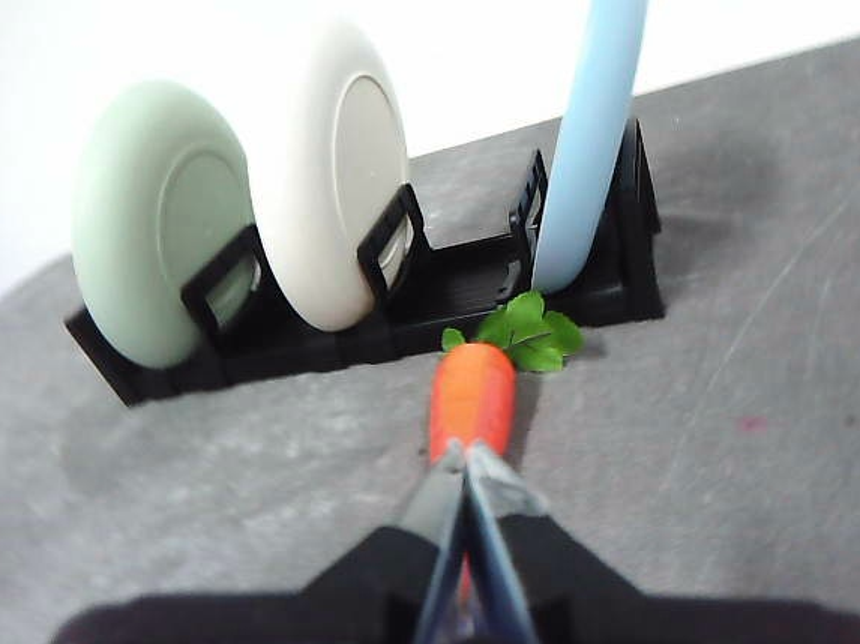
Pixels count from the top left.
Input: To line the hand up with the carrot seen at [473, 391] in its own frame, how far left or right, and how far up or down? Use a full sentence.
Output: To center the carrot seen at [473, 391] on the tool axis, the gripper moves 0.4cm right and 7.0cm down.
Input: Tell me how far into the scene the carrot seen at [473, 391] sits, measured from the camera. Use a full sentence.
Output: From where the picture was taken, the carrot seen at [473, 391] is about 32.2cm away.
